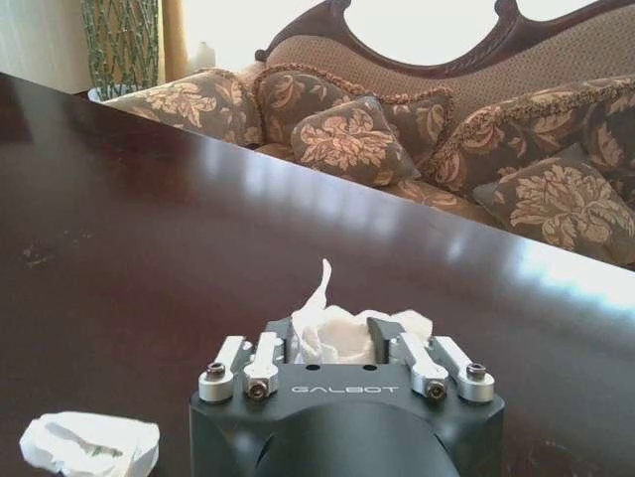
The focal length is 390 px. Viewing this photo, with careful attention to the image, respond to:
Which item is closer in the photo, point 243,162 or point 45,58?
point 243,162

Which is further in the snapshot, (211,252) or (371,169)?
(371,169)

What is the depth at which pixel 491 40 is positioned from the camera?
1.300m

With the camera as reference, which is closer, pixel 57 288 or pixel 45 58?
pixel 57 288

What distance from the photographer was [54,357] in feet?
0.650

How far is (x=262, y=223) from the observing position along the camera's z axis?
12.57 inches

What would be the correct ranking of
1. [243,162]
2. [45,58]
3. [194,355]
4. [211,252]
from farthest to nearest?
[45,58] → [243,162] → [211,252] → [194,355]

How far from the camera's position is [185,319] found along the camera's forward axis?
0.754 ft

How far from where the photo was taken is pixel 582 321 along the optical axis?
27.5 cm

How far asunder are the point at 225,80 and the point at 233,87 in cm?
3.8

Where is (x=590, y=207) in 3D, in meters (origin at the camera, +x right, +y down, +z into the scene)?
(0.726, -0.089, 1.004)

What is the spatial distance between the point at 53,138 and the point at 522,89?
4.376 feet

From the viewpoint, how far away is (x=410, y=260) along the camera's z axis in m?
0.307

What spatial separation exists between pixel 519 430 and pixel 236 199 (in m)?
0.263

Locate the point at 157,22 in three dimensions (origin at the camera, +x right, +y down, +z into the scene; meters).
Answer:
(-0.705, -0.988, 1.731)

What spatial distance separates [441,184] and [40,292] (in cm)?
120.9

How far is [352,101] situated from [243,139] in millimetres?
395

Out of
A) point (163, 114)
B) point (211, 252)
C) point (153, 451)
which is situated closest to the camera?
point (153, 451)

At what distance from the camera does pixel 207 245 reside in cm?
28.8

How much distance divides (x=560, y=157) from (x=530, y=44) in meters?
0.433

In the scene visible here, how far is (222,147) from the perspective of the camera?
1.397 ft

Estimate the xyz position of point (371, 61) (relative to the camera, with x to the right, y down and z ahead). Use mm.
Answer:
(216, -671, 1435)

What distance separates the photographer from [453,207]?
3.853 feet
